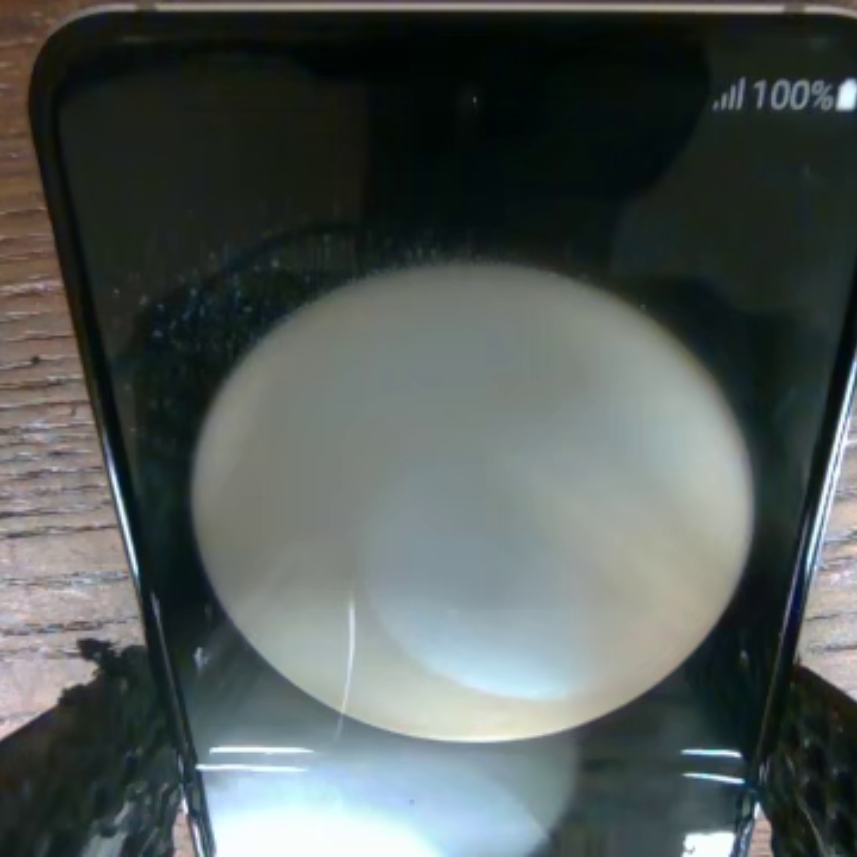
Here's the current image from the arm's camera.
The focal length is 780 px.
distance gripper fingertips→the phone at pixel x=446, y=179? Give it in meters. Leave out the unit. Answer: 0.063
